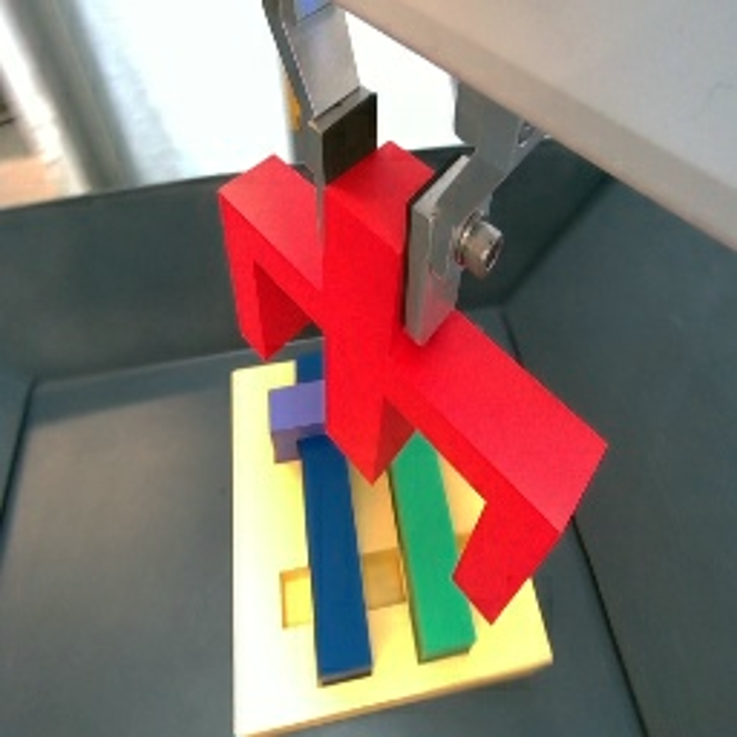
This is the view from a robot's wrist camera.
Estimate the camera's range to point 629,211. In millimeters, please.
436mm, roughly.
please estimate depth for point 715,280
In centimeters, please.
Roughly 37cm from the viewpoint.
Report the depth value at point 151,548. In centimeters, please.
Point 151,548 sits about 41cm away.
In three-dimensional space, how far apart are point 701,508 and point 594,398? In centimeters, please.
It's about 11cm.
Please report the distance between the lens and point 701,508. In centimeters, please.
Maybe 35cm.
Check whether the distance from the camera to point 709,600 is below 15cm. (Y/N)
N
